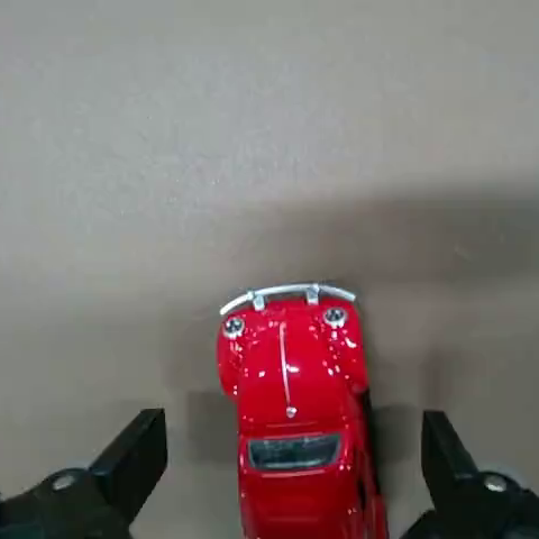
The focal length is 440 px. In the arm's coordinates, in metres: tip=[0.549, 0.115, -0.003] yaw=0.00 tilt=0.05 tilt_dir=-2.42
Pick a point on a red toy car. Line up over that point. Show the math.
Red toy car: pixel (293, 404)
Spot straight below the gripper: (296, 416)
Offset right in the picture ≈ 0.003 m
Offset up in the picture ≈ 0.020 m
Picture right, in the arm's axes = (cos(yaw), sin(yaw)) = (cos(0.00), sin(0.00)) = (1.000, 0.000)
Picture up, in the arm's axes = (-sin(yaw), cos(yaw)) = (0.000, 1.000)
Move = offset right × picture right + offset up × picture up = 0.003 × (1.000, 0.000) + 0.020 × (0.000, 1.000) = (0.003, 0.020) m
Goal = tip + move = (0.549, 0.115) + (0.003, 0.020) = (0.552, 0.135) m
Length of the move = √(0.003² + 0.020²) = 0.02022 m
Lined up already (within 0.02 m)? 0.02022 ≥ 0.02, so no
